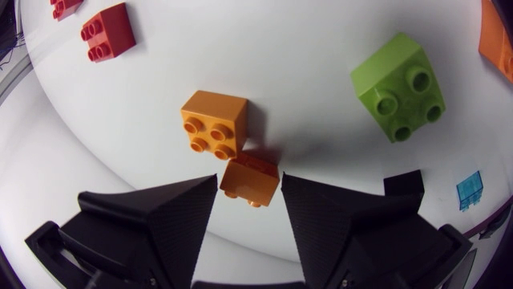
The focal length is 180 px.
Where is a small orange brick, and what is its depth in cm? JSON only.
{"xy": [250, 184], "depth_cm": 12.3}
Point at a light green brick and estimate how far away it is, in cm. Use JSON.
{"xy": [398, 87], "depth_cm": 4.4}
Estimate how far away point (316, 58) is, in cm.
6.8
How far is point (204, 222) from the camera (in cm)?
11.2
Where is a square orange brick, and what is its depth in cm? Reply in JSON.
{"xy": [214, 123], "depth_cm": 8.9}
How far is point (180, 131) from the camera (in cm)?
13.8
